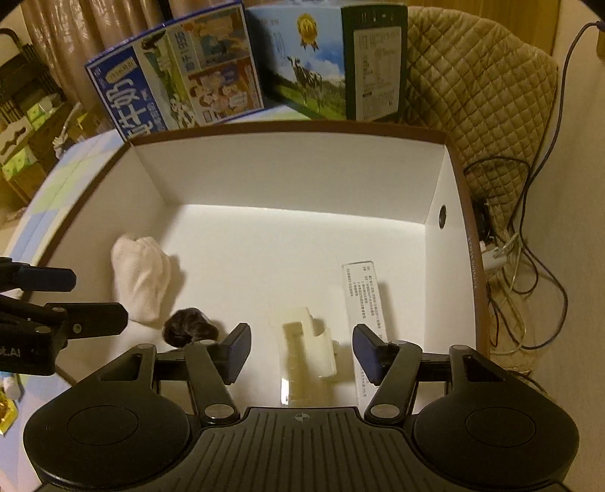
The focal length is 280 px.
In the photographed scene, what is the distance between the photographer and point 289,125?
22.8 centimetres

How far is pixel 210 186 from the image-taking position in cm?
31.5

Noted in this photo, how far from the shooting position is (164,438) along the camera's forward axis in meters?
0.045

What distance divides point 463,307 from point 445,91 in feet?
1.549

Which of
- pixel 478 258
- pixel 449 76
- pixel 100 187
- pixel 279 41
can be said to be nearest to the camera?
pixel 478 258

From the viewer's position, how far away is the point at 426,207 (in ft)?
0.882

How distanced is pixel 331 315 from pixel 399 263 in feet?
0.285

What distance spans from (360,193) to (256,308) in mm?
152

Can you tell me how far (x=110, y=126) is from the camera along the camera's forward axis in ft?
3.288

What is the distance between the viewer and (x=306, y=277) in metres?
0.274

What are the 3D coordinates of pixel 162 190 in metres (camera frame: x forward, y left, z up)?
(0.337, 0.186, 0.096)

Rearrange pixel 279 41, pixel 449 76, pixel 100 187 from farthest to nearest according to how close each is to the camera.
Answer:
1. pixel 449 76
2. pixel 279 41
3. pixel 100 187

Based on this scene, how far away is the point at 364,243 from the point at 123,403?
0.264 meters

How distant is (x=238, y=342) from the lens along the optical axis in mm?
110

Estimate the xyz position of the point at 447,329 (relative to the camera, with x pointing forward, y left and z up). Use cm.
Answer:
(16.8, -9.7, -4.5)

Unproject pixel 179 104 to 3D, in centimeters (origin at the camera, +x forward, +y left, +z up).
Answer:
(41.0, 21.5, 27.8)

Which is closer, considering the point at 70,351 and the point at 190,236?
the point at 70,351

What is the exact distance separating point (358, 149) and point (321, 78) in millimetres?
198

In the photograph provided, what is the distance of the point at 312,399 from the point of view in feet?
0.611

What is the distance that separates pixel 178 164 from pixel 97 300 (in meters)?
0.181

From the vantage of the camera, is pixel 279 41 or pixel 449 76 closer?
pixel 279 41

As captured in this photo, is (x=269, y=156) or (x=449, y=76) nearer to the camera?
(x=269, y=156)

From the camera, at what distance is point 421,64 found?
0.392 m
